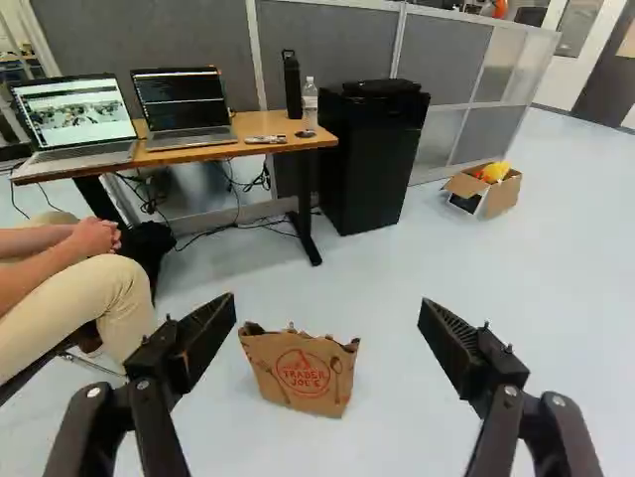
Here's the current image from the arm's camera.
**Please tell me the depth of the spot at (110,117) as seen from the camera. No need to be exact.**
668 millimetres.

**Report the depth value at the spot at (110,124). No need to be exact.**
678 millimetres.

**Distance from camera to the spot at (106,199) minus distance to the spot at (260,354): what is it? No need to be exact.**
120 millimetres.

